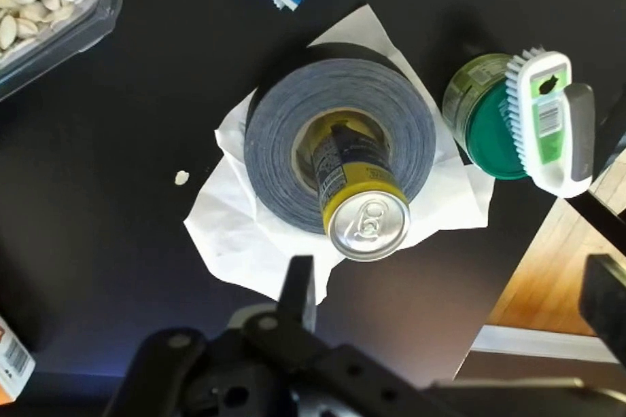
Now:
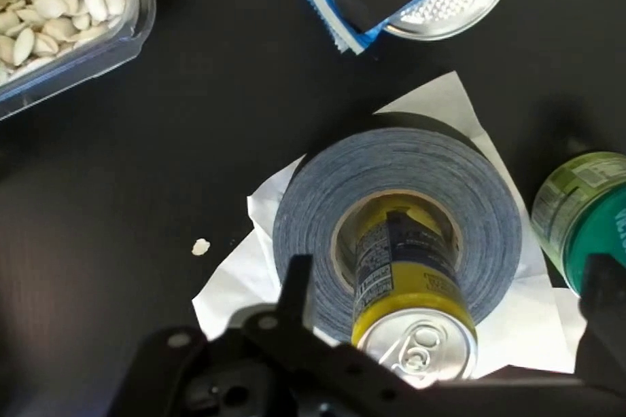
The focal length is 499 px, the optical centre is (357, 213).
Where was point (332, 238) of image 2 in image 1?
[291, 153]
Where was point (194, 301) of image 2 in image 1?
[184, 222]
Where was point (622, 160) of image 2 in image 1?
[503, 60]
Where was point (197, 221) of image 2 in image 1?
[174, 157]
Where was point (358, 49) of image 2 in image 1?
[293, 6]
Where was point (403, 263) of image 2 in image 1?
[350, 163]
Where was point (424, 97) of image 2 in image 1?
[346, 28]
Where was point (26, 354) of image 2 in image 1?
[47, 290]
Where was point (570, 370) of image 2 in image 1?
[485, 225]
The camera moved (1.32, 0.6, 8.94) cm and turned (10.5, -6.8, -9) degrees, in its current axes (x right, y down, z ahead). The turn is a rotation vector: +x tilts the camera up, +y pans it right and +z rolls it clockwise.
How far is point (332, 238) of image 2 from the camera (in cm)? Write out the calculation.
Same point in image 1: (291, 153)
Lens distortion: small
With the camera's turn undone = (291, 153) rotated by (-10.5, 6.8, 9) degrees = (354, 240)
Shift in x = 354 - 332 = 22 px
Pixels from centre = 354 - 357 = -3 px
Depth = (focal length * move right - pixels from centre * move ahead) / shift = (499 * 1.32 - (-3) * 8.94) / 22 = (658.68 - (-26.82)) / 22 = 685.5 / 22 = 31.2 cm
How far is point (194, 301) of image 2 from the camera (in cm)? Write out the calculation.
Same point in image 1: (184, 222)
Lens distortion: small
With the camera's turn undone = (184, 222) rotated by (-10.5, 6.8, 9) degrees = (239, 290)
Shift in x = 239 - 194 = 45 px
Pixels from centre = 239 - 357 = -118 px
Depth = (focal length * move right - pixels from centre * move ahead) / shift = (499 * 1.32 - (-118) * 8.94) / 45 = (658.68 - (-1054.92)) / 45 = 1713.6 / 45 = 38.1 cm
